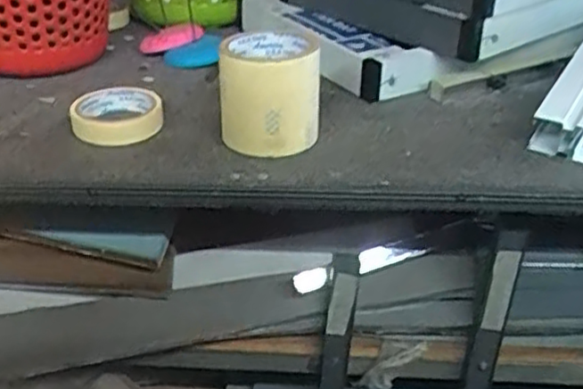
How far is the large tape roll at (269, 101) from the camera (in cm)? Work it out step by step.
Opposite edges: (269, 30), (269, 158)
True size: about 11.6 cm
Size in pixels = 158 - 30 = 128 px
Focal length: about 690 px
Distance = focal length * true size / size in pixels = 690 * 11.6 / 128 = 62.5 cm
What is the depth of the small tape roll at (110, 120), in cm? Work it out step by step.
Opposite edges: (69, 122), (163, 109)
True size: about 9.7 cm
Size in pixels = sqrt((163 - 69)^2 + (122 - 109)^2) = 95 px
Distance = focal length * true size / size in pixels = 690 * 9.7 / 95 = 70.5 cm
